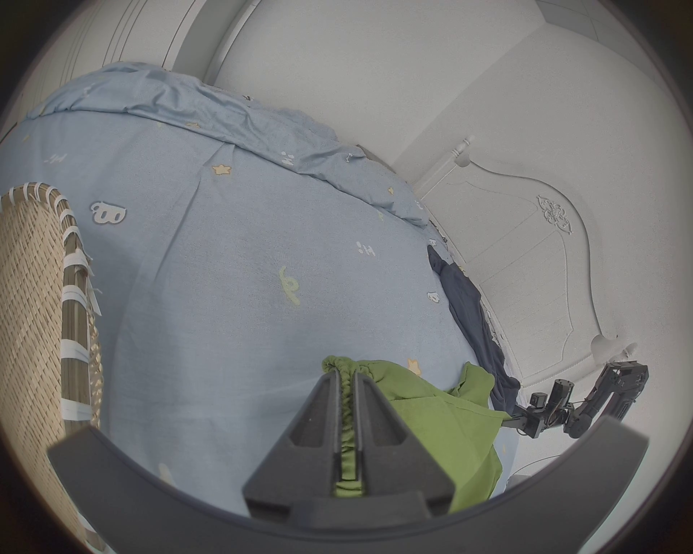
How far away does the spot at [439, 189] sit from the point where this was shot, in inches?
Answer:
roughly 41.5 in
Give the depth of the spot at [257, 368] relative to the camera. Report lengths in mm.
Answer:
roughly 145 mm
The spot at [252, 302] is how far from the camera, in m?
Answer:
roughly 0.177 m
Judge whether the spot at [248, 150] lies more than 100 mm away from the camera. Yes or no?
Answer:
yes
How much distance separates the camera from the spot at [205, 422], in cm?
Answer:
roughly 9.5 cm
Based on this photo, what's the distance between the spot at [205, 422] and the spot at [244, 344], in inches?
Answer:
roughly 2.9 in
